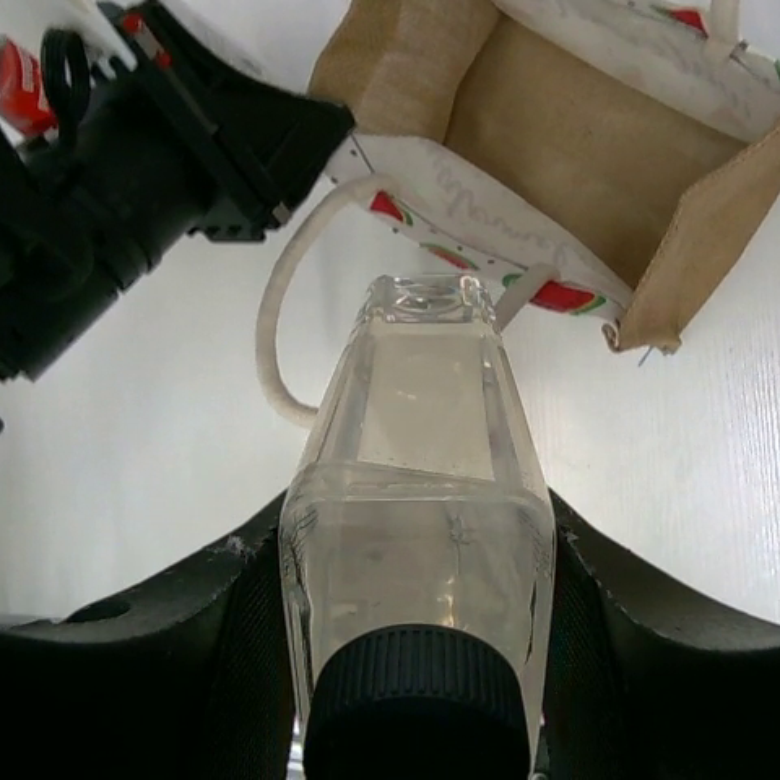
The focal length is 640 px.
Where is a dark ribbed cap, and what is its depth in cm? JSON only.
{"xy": [415, 702], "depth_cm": 8.3}
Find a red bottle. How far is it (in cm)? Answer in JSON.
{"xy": [0, 69], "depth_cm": 33.5}
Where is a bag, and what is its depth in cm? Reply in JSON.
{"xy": [615, 145], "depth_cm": 39.7}
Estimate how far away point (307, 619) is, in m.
0.101
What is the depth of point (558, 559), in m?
0.098
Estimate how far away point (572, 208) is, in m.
0.410
